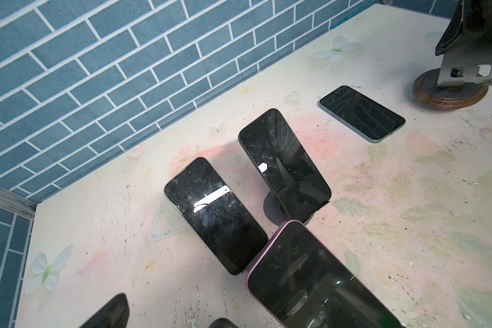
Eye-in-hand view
**Question:** With the wrist camera held in place, toward which side should the glossy phone at column 368, row 118 be moved to centre it horizontally in the image?
**Answer:** left

**Question:** In the image, going from the purple-edged phone at column 301, row 283 to the glossy phone at column 368, row 118, is the direction up or down?
**Answer:** up

**Question:** If the gripper picked up the dark phone at column 222, row 221, would it bring it closer to the camera or farther from the camera to place it at the purple-edged phone at column 301, row 283?
**Answer:** closer

**Question:** Left or right: which way does the purple-edged phone at column 301, row 283 travel to reach the dark phone at column 222, row 221 in this shot?
**Answer:** left

**Question:** Quick one: is the glossy phone at column 368, row 118 farther from the lens than the purple-edged phone at column 301, row 283, or closer?
**Answer:** farther

**Question:** The dark phone at column 222, row 221 won't move. To reach it, does the glossy phone at column 368, row 118 go up or down in the image?
**Answer:** down

